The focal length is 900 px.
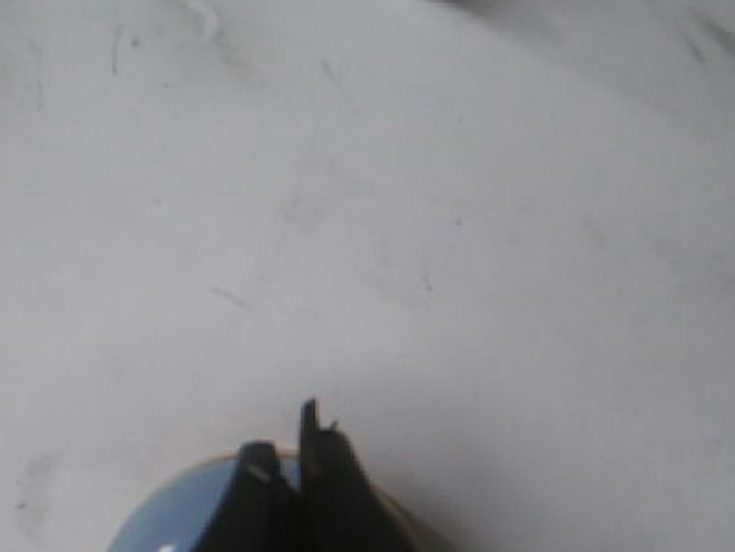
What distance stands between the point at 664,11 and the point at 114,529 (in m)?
0.159

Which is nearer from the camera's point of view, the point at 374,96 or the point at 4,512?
the point at 4,512

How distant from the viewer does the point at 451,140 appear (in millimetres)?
196

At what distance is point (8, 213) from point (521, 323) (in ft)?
0.365

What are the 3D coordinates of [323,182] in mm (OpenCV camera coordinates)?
(-9, -20, 193)

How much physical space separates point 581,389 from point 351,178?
6.3 cm

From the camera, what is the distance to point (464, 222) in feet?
0.629

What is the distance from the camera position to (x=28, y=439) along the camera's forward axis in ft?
0.586

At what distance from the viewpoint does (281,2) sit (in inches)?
7.98

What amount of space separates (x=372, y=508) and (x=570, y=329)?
0.103 m

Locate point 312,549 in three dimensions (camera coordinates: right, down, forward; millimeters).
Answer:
(-5, 27, 89)

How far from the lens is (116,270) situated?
18.7cm

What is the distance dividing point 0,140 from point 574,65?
0.416 feet

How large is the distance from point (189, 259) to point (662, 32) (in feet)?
0.371

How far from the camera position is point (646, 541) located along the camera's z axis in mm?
178

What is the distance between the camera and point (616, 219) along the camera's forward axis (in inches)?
7.59

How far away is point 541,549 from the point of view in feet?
0.580

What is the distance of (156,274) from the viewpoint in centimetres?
18.7

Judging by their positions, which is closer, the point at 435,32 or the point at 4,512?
the point at 4,512

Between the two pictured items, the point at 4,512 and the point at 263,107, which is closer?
the point at 4,512

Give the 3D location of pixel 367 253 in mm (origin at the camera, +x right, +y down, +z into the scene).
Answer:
(0, -5, 190)
